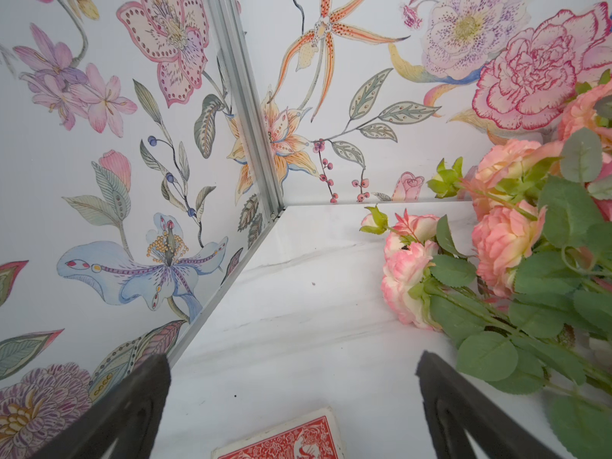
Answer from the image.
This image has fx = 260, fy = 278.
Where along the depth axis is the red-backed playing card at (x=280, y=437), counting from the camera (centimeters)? 18.2 cm
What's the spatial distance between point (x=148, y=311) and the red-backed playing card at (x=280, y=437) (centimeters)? 24.4 cm
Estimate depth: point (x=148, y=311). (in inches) 13.0 in
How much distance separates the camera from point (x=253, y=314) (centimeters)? 30.5 cm
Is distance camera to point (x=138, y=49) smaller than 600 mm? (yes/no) yes
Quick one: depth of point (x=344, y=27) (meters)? 0.393 m
